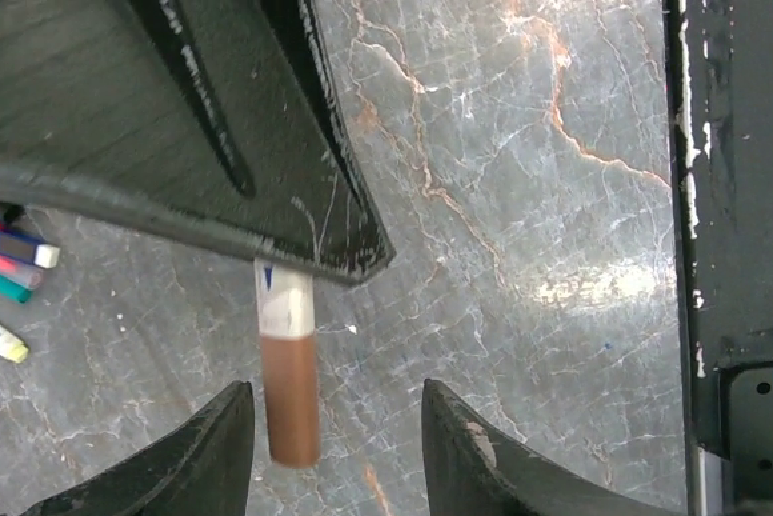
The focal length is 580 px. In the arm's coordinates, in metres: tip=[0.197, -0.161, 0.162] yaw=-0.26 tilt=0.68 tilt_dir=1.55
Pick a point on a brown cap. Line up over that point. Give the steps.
Brown cap: pixel (289, 354)
Spot straight below the gripper: (335, 393)
Gap right in the picture: about -0.006 m
Gap up in the picture: about 0.017 m
Picture right, in the arm's axes = (cos(yaw), sin(yaw)) = (cos(-0.26), sin(-0.26)) = (0.966, -0.257)
Picture up, in the arm's axes = (-sin(yaw), cos(yaw)) = (0.257, 0.966)
Move = gap right * picture right + gap up * picture up = -0.006 * (0.966, -0.257) + 0.017 * (0.257, 0.966) = (-0.001, 0.018) m
Goal = tip + move = (0.197, -0.161) + (-0.001, 0.018) = (0.196, -0.143) m
Distance to move = sqrt((-0.001)^2 + 0.018^2) = 0.018 m
Lined up before moving (within 0.02 m)? 0.018 < 0.02, so yes
